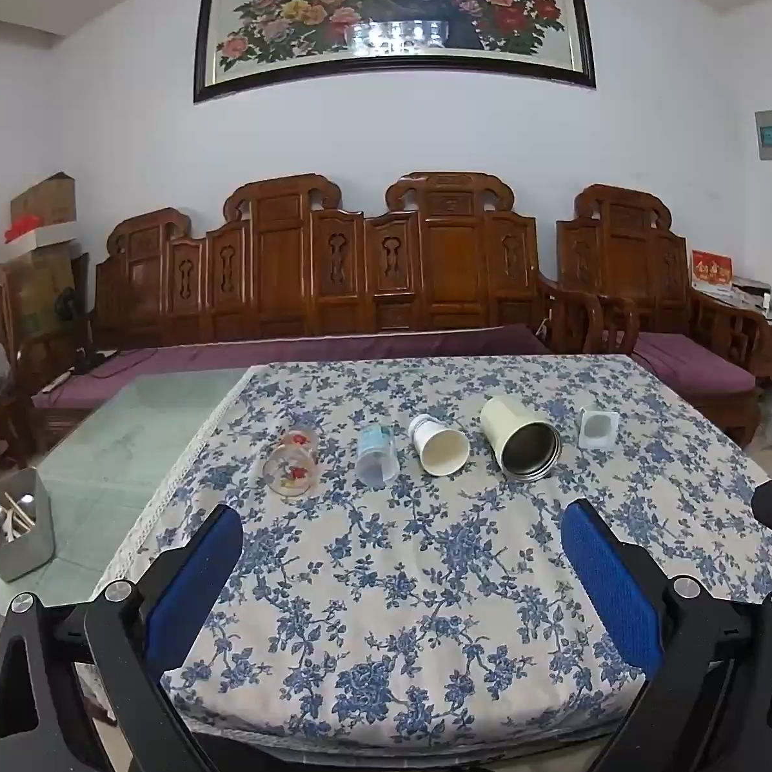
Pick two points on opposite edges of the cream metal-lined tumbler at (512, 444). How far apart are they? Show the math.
Physical size ~ 8.5 cm
Endpoints: (499, 467), (532, 413)
Size in pixels = sqrt((532 - 499)**2 + (467 - 413)**2) = 63 px
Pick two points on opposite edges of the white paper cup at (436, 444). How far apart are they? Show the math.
Physical size ~ 6.8 cm
Endpoints: (423, 469), (447, 425)
Size in pixels = sqrt((447 - 423)**2 + (469 - 425)**2) = 50 px
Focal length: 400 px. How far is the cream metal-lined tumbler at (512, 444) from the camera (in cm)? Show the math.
Distance = focal length * physical size / size in pixels = 400 * 8.5 / 63 = 54.0 cm
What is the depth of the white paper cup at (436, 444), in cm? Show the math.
Distance = focal length * physical size / size in pixels = 400 * 6.8 / 50 = 54.4 cm
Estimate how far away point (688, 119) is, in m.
1.229
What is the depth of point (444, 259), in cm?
151.9
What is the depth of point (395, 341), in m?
1.437
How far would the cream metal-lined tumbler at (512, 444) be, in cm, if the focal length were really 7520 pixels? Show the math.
Distance = focal length * physical size / size in pixels = 7520 * 8.5 / 63 = 1014.6 cm
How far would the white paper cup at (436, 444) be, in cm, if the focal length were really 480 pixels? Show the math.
Distance = focal length * physical size / size in pixels = 480 * 6.8 / 50 = 65.3 cm
